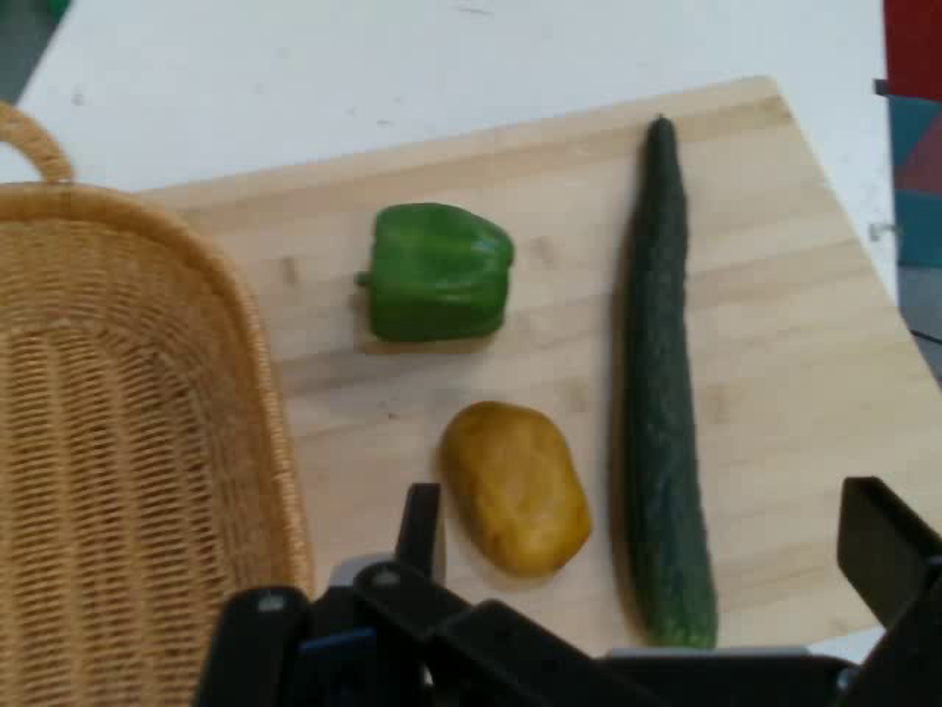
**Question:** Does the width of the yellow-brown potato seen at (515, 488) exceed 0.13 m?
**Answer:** No

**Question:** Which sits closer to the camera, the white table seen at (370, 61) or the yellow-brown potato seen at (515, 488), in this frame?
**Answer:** yellow-brown potato

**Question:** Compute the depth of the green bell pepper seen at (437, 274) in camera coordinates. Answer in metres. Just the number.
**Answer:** 0.464

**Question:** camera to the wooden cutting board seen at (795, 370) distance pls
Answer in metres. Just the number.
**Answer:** 0.510

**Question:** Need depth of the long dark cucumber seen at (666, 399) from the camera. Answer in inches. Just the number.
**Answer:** 18.1

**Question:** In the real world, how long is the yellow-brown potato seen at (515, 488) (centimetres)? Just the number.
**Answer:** 9.2

